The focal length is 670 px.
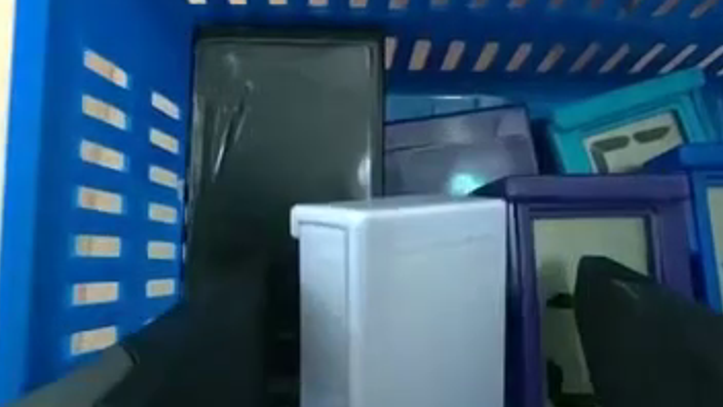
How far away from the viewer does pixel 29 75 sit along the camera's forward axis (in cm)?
8.0

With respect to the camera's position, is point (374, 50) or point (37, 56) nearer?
point (37, 56)

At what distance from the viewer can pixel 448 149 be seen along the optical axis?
130 millimetres

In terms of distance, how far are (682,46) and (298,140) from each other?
0.08m

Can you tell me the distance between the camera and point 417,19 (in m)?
0.11

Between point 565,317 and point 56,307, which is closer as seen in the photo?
point 56,307

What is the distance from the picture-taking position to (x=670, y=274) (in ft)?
0.36

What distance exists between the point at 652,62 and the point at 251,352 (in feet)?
0.33

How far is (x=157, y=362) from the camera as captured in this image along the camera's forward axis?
0.228 ft

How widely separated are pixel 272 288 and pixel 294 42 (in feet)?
0.14

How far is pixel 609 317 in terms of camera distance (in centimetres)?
9.4

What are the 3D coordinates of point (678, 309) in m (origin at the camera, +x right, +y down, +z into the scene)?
(0.040, 0.013, 0.084)

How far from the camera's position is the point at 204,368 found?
0.245ft

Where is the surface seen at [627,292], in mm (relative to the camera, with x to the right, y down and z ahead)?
(36, 12, 90)

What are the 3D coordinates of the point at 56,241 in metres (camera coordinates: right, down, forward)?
(-0.039, 0.005, 0.085)

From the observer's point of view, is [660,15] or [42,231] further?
[660,15]

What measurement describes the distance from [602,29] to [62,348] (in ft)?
0.34

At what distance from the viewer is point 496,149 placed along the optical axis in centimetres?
13.0

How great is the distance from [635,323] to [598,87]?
73mm

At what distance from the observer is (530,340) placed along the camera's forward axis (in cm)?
10.3

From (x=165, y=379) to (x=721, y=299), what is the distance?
9.4 centimetres
